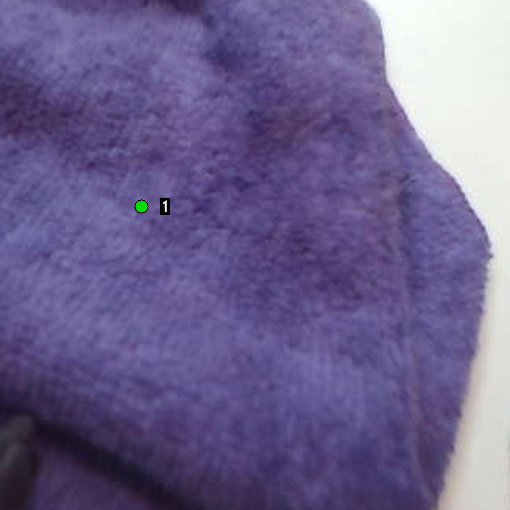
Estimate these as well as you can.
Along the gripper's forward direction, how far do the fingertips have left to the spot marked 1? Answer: Roughly 0.068 m.
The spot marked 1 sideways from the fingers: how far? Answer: Left 0.036 m.
